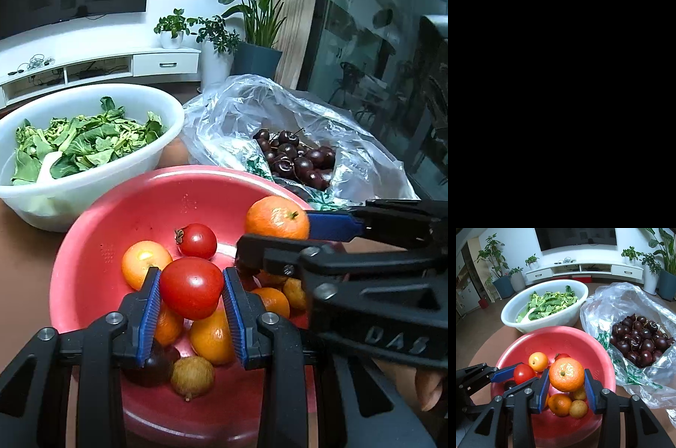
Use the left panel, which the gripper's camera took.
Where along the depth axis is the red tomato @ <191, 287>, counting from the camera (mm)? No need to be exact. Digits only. 109
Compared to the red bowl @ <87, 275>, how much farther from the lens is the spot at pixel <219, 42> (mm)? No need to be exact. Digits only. 1345
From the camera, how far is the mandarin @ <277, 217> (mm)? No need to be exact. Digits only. 132
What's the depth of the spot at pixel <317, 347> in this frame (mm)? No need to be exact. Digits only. 71
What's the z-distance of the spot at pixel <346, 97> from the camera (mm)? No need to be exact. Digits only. 2033
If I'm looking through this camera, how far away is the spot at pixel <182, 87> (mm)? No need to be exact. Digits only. 1805
